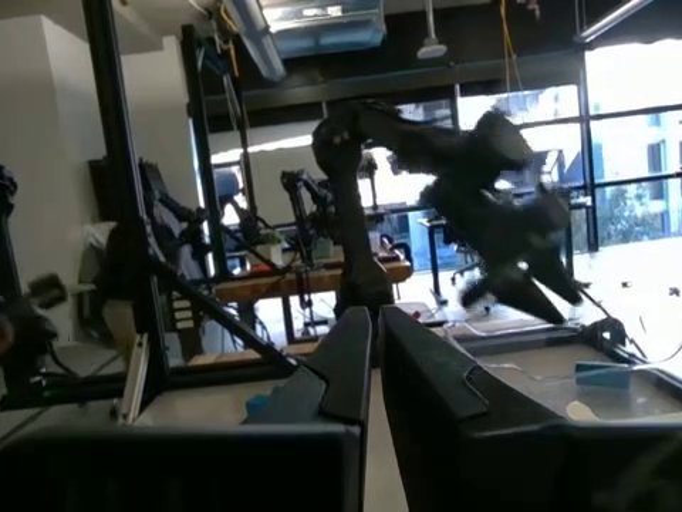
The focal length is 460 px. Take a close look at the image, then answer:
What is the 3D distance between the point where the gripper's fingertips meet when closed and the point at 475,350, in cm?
69.9

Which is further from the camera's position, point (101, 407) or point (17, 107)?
point (17, 107)

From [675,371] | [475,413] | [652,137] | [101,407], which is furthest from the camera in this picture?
[652,137]

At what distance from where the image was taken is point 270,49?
374.6 centimetres

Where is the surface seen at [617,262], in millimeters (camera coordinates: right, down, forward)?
(2526, 58, 4210)

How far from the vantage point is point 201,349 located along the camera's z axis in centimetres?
88.7

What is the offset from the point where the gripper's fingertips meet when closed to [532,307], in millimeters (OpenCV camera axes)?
(193, 37, 382)

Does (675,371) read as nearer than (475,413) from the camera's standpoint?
No

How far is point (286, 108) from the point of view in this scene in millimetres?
4370

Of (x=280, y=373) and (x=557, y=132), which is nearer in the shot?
(x=280, y=373)

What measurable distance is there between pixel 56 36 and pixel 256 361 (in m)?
3.96

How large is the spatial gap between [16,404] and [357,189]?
2.240 ft

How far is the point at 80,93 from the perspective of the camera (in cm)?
376.8

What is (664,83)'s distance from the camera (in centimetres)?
422.4

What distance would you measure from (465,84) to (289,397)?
15.505 ft

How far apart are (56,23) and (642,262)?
17.437 ft

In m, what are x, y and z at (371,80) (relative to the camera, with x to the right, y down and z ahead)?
(0.289, -1.654, 4.345)

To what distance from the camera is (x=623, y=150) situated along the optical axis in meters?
4.30

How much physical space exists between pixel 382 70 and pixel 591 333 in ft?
13.28

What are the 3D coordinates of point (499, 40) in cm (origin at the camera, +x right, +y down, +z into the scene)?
(148.6, -201.7, 430.2)

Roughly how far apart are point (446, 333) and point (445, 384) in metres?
0.81

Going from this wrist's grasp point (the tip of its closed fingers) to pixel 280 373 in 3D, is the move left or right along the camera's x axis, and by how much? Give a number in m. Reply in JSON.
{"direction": "left", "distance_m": 0.111}

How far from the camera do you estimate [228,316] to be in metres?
0.76

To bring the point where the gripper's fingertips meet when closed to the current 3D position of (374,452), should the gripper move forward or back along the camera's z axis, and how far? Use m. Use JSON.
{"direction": "forward", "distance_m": 0.408}

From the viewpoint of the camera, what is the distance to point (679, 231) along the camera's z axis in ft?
14.18

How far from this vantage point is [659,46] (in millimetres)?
4203

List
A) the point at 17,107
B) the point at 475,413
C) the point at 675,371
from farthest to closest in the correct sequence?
the point at 17,107, the point at 675,371, the point at 475,413
